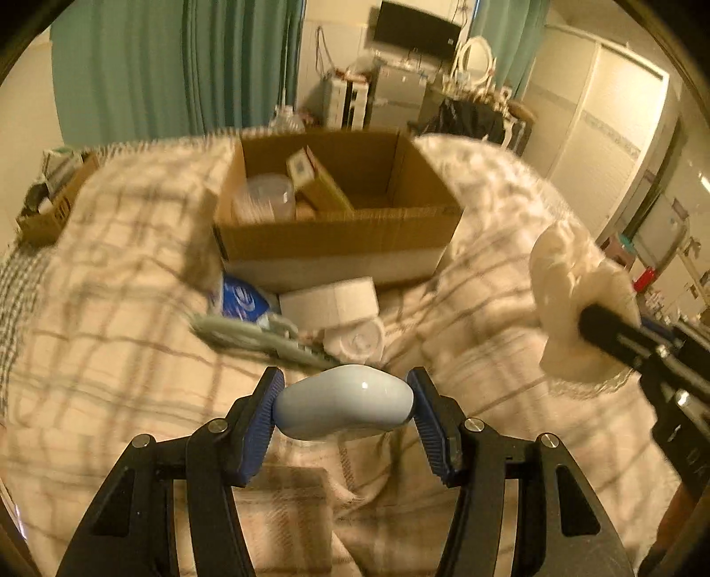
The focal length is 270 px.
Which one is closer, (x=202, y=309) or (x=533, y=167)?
(x=202, y=309)

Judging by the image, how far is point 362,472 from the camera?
15.7cm

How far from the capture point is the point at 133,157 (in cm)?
30.6

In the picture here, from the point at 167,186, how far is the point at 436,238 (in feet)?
1.074

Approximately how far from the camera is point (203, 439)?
61 millimetres

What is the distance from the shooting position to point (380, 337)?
22.7cm

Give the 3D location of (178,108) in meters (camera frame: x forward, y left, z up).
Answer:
(1.356, 1.244, 1.458)

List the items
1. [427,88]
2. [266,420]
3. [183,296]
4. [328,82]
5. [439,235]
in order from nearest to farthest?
[266,420] < [183,296] < [439,235] < [328,82] < [427,88]

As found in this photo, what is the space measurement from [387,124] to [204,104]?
151.1 cm

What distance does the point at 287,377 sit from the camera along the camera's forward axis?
202 millimetres

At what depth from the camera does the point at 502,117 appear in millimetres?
1079

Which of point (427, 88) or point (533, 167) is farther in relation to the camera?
point (533, 167)

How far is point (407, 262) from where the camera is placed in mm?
262

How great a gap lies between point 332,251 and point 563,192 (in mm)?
2676

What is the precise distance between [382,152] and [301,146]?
0.371ft

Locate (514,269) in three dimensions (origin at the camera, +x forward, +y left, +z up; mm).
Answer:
(248, -180, 37)

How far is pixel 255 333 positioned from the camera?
0.620 feet
